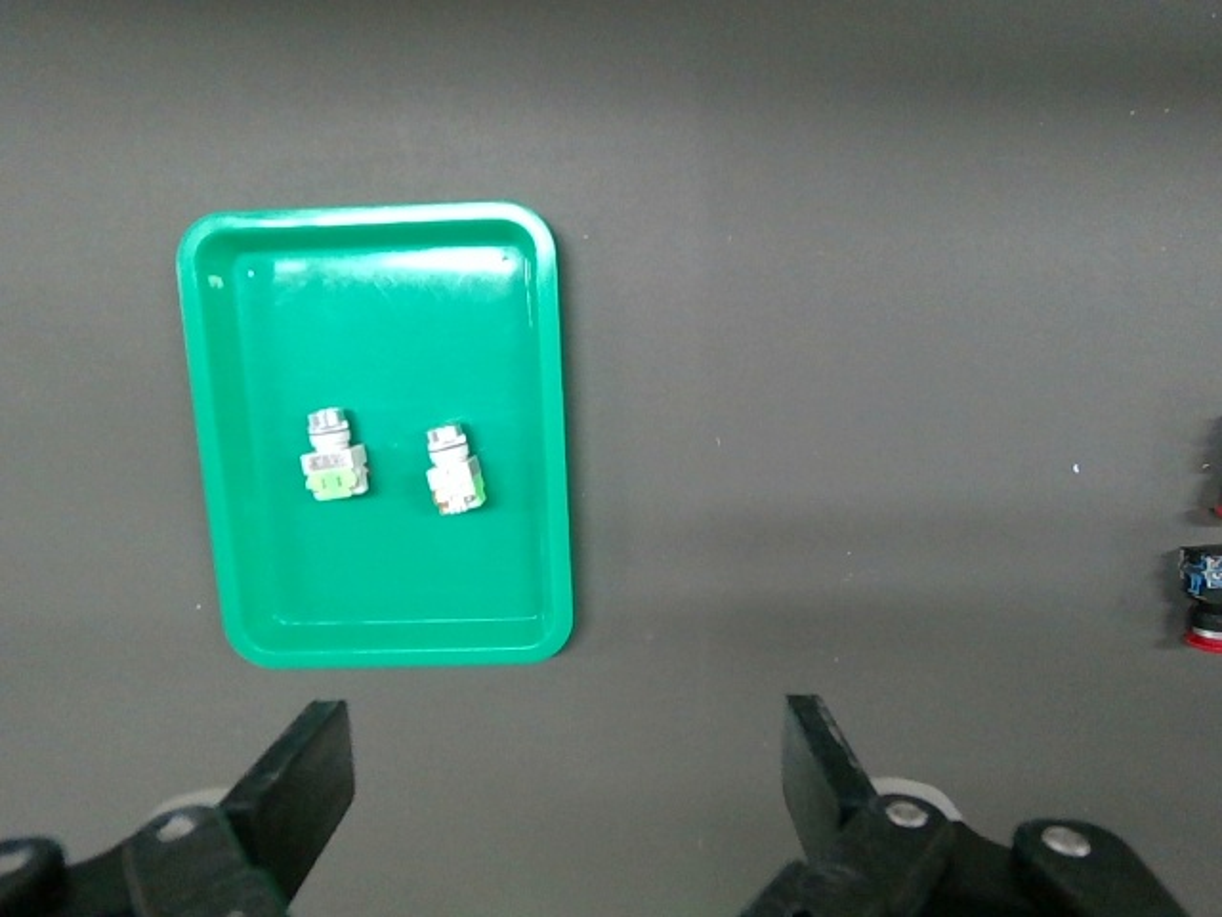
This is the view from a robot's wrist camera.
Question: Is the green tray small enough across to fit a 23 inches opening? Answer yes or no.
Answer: Yes

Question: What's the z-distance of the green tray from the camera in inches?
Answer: 21.2 inches

